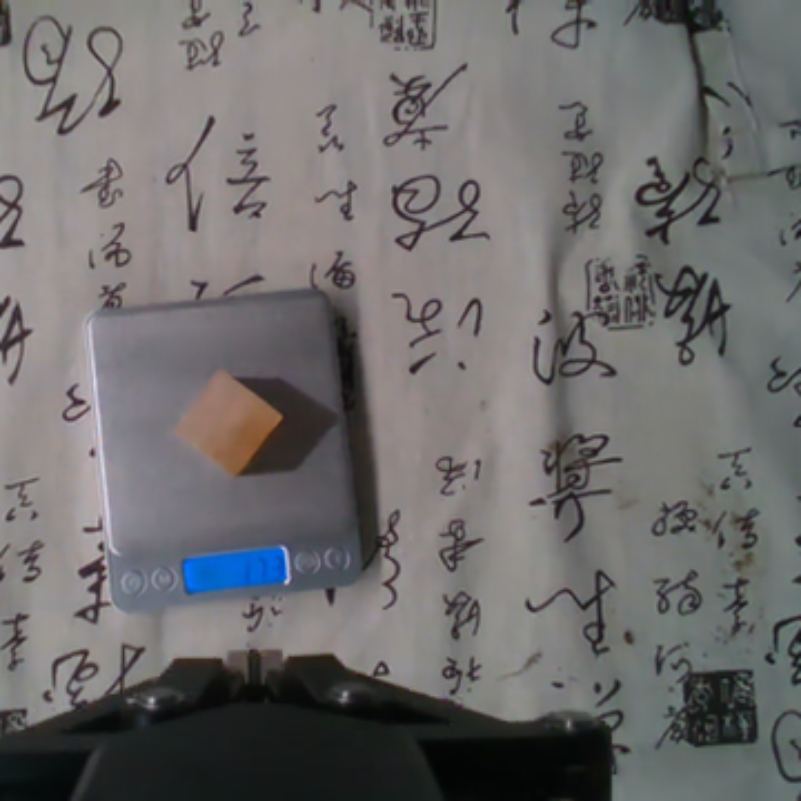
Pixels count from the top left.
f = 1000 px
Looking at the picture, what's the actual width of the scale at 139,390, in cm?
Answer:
approximately 10.6 cm
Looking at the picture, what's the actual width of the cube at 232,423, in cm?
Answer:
approximately 3.2 cm
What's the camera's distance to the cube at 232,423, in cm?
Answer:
approximately 38.2 cm
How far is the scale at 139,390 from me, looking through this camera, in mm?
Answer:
approximately 414 mm
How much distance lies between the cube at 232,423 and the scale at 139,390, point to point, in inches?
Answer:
approximately 2.1 in
